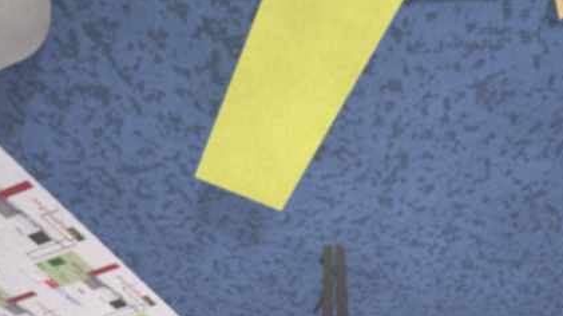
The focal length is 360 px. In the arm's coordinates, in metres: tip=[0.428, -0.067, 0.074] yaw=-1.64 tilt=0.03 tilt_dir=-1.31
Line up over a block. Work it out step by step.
Block: at (297, 63)
Where the gripper would land: (326, 139)
Gap right in the image ~ -0.013 m
Gap up in the image ~ 0.070 m
Image right, in the arm's axes = (cos(yaw), sin(yaw)) = (cos(-1.64), sin(-1.64)) = (-0.069, -0.998)
Image up, in the arm's axes = (-sin(yaw), cos(yaw)) = (0.998, -0.069)
Move = gap right * image right + gap up * image up = -0.013 * (-0.069, -0.998) + 0.070 * (0.998, -0.069) = (0.071, 0.008) m
New position = tip + move = (0.428, -0.067) + (0.071, 0.008) = (0.499, -0.059) m
Distance to move = sqrt(0.071**2 + 0.008**2) = 0.071 m
Already lined up (within 0.02 m)? 0.071 >= 0.02, so no
